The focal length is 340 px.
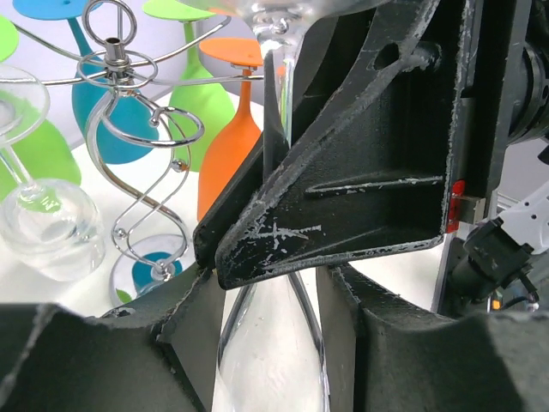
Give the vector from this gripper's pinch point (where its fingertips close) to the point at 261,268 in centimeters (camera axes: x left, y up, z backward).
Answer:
(0.4, 0.0, 4.9)

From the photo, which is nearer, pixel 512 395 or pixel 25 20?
pixel 512 395

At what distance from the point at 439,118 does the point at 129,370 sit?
10.9cm

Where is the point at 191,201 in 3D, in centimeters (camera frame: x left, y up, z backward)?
(14.9, 1.5, -60.4)

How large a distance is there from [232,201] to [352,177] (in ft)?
0.13

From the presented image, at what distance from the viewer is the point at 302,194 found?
0.10 m

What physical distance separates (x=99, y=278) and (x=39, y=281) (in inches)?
3.09

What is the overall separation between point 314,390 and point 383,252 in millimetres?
371

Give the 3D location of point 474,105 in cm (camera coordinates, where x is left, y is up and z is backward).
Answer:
(-6.8, 3.5, -11.3)

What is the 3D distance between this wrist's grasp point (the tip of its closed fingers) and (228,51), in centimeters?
17.9

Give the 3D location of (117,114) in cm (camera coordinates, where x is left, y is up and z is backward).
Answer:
(16.2, 9.7, -34.3)

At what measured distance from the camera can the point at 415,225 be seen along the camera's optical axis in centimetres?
12.1

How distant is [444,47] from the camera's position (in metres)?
0.10

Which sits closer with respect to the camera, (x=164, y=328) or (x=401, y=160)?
(x=164, y=328)

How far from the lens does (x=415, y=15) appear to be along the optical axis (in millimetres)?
95

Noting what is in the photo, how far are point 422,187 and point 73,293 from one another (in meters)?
0.49

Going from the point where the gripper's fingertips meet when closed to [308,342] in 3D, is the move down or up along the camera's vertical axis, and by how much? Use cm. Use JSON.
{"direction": "down", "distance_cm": 16.4}

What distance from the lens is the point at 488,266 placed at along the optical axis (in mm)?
459

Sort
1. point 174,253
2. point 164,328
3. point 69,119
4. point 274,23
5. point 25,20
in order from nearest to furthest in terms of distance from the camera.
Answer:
point 164,328, point 274,23, point 174,253, point 25,20, point 69,119

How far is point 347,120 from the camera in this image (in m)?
0.10

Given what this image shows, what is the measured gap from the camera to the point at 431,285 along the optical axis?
0.54 m

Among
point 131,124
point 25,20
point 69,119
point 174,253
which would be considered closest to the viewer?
point 131,124

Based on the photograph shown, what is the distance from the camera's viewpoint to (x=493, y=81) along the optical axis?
0.11m

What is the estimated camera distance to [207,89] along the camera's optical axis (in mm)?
354

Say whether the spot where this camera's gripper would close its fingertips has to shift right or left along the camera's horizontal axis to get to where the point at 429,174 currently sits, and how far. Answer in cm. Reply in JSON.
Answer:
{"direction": "right", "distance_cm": 5.3}

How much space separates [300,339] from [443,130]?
40.5 centimetres

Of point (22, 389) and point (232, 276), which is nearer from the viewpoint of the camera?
point (22, 389)
